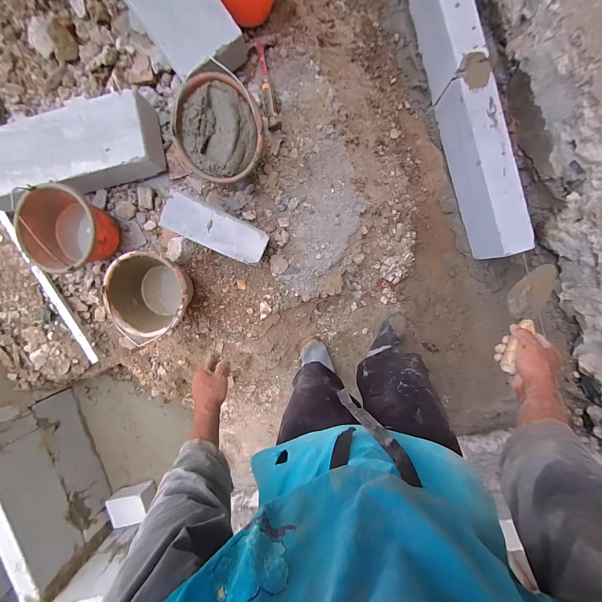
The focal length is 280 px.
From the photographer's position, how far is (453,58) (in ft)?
2.635

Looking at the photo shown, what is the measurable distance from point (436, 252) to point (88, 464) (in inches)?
67.65

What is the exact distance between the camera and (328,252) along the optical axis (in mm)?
959

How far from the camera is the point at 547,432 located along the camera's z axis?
1.150 feet

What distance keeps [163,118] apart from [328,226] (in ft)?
1.946

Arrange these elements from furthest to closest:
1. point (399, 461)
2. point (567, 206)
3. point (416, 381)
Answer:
1. point (567, 206)
2. point (416, 381)
3. point (399, 461)

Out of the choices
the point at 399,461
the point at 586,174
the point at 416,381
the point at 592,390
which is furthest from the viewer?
the point at 592,390

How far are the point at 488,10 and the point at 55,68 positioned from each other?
133.5 cm

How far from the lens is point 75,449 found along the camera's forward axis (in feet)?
3.831

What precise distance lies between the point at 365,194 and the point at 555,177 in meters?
0.611

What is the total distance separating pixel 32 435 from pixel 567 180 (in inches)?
80.96

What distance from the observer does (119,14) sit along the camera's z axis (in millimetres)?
775

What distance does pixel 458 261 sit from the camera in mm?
1084

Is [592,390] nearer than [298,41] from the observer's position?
No

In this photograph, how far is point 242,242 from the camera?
766 millimetres

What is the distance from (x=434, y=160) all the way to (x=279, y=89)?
607mm

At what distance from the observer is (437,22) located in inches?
32.03

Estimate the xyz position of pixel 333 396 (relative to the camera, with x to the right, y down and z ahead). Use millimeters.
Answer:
(77, 225, 655)

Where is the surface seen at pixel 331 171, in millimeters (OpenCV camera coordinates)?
(96, -412, 887)

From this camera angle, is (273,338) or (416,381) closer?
(416,381)

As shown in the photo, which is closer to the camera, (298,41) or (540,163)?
(298,41)

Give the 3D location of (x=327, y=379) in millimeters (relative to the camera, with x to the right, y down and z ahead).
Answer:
(71, 209, 738)

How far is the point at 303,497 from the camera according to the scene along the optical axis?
11.29 inches
